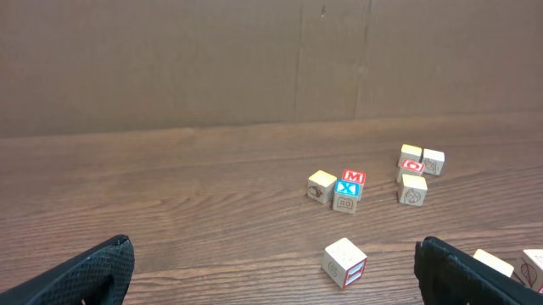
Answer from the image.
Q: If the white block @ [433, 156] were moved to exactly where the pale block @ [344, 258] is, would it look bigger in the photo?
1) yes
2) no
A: 1) yes
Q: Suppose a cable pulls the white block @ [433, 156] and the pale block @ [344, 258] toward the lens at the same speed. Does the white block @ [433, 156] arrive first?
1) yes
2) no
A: 2) no
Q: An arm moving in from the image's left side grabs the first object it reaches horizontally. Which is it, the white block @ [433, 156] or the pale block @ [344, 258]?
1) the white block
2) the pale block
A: 2) the pale block
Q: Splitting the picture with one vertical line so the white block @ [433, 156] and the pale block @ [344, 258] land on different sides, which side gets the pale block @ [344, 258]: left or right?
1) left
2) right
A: 1) left
